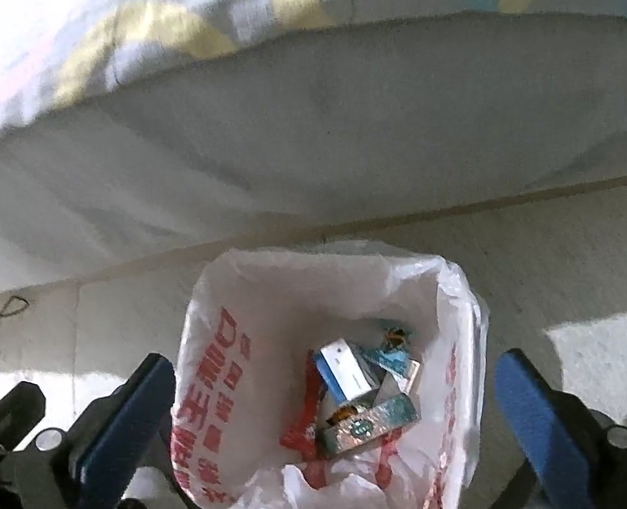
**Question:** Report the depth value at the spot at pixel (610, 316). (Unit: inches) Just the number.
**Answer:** 16.0

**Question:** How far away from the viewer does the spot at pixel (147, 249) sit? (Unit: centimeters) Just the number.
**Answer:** 37.0

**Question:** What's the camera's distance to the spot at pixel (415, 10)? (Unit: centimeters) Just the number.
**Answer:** 12.5

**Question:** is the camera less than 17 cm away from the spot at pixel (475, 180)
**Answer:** no

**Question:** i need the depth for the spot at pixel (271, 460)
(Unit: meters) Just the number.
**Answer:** 0.372

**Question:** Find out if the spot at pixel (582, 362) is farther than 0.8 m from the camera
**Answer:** no

